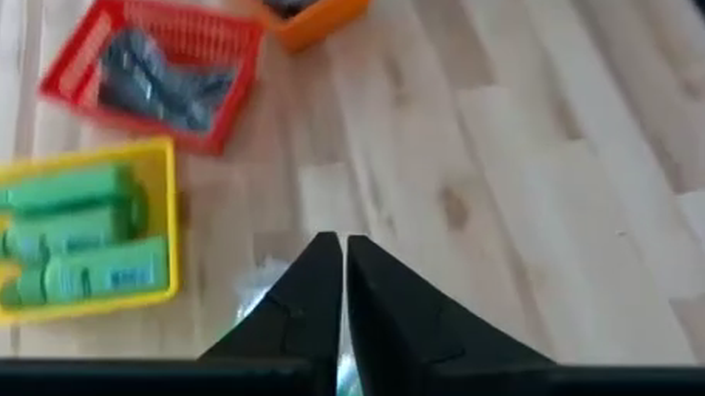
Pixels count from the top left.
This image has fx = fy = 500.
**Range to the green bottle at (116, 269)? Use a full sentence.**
The depth of the green bottle at (116, 269) is 0.323 m.

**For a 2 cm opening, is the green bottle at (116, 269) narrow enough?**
No.

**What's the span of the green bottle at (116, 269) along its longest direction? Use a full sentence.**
At its longest, the green bottle at (116, 269) measures roughly 0.110 m.

